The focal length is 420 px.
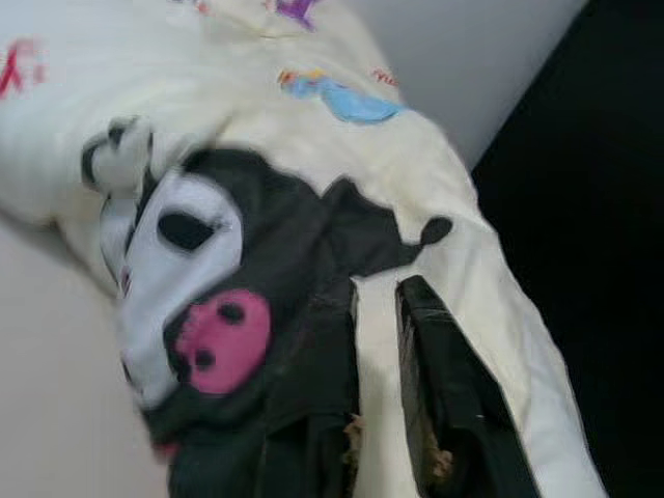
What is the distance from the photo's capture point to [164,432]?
16.8cm

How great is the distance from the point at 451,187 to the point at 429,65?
72.6cm

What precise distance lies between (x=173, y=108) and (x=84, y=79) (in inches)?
2.21

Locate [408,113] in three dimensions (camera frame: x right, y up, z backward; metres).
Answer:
(0.061, 0.107, -0.341)

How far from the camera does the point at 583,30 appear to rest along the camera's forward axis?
0.862 metres

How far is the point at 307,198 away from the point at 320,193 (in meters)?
0.010

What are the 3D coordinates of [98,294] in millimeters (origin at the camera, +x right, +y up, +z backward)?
(-138, -29, -248)

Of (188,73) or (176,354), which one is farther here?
(188,73)

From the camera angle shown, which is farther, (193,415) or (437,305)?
(193,415)

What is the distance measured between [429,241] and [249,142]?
10.2 centimetres

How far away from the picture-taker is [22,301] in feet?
0.750

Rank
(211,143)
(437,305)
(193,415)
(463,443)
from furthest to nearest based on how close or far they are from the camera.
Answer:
(211,143), (193,415), (437,305), (463,443)

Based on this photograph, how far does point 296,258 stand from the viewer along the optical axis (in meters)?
0.169

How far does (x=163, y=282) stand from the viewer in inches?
6.64

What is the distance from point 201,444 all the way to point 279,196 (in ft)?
0.331

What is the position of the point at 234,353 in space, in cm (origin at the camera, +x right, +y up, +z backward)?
(-3.6, -4.0, -15.6)

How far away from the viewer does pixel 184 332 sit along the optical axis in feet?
0.523

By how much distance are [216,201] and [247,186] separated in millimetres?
14

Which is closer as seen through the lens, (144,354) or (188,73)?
(144,354)

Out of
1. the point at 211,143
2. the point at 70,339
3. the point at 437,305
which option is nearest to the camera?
the point at 437,305

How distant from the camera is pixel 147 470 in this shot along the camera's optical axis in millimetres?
196

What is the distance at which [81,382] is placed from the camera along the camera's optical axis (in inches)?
8.35

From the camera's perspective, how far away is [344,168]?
23.4 centimetres
